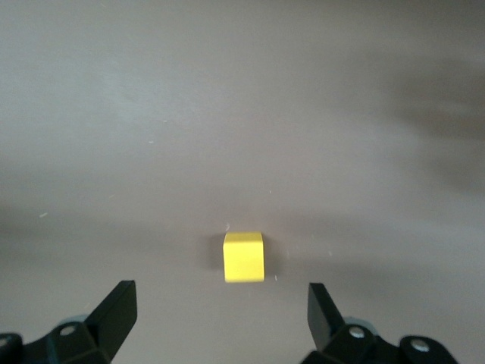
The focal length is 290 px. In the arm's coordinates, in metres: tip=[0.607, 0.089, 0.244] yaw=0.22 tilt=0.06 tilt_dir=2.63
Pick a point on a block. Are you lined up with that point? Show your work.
Block: pixel (244, 257)
Where the gripper would land: (243, 212)
Error right in the picture ≈ 0.001 m
Error up in the picture ≈ -0.048 m
Picture right, in the arm's axes = (cos(yaw), sin(yaw)) = (cos(0.22), sin(0.22)) = (0.976, 0.218)
Picture up, in the arm's axes = (-sin(yaw), cos(yaw)) = (-0.218, 0.976)
Move = error right * picture right + error up * picture up = 0.001 * (0.976, 0.218) + (-0.048) * (-0.218, 0.976) = (0.011, -0.047) m
Goal = tip + move = (0.607, 0.089) + (0.011, -0.047) = (0.618, 0.042) m
Length of the move = sqrt(0.011^2 + (-0.047)^2) = 0.048 m
Lined up (within 0.02 m)? 0.048 >= 0.02, so no
